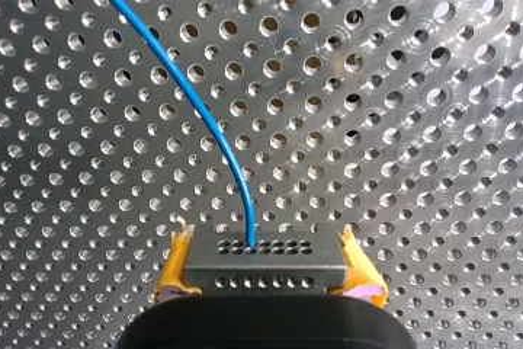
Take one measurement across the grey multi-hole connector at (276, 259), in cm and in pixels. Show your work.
Actual size ≈ 4.0 cm
Edge pixels: (188, 259), (343, 259)
Apparent size = 343 − 188 = 155 px
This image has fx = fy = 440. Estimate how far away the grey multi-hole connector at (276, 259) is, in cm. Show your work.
Distance = focal length × actual size / apparent size = 440 × 4.0 / 155 = 11.4 cm
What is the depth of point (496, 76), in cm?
21.1
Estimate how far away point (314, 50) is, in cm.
21.5
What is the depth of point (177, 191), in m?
0.267
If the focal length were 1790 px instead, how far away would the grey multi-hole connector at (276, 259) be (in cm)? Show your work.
Distance = focal length × actual size / apparent size = 1790 × 4.0 / 155 = 46.2 cm
